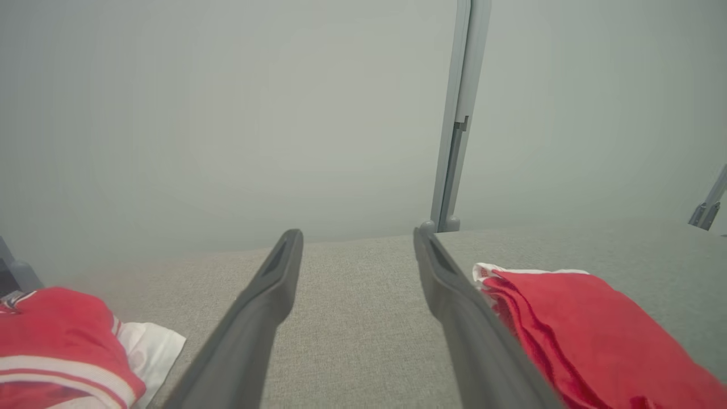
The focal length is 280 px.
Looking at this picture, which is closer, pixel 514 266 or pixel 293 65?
pixel 514 266

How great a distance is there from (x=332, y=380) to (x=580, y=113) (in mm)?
832

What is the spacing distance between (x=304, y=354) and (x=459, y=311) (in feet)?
0.656

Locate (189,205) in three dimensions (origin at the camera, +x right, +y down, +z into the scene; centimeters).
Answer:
(-37.7, -2.3, 59.8)

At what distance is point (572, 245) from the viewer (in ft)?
1.311

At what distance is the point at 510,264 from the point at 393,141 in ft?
1.253

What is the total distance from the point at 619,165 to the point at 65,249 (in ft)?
4.645

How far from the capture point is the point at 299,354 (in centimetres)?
23.3

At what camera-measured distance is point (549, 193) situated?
782 mm

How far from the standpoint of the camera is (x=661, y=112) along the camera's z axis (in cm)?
71.9

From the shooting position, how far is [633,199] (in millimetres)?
845

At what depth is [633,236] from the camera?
0.429 meters

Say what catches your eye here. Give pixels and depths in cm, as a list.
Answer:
- garment (590, 329): 19.5 cm

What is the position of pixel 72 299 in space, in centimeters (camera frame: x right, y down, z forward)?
(-23.1, 6.6, 21.0)

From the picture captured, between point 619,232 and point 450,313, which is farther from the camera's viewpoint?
point 619,232

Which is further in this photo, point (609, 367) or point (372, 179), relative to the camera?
point (372, 179)

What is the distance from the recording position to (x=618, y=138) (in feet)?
2.411

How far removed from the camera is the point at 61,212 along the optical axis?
0.545 m
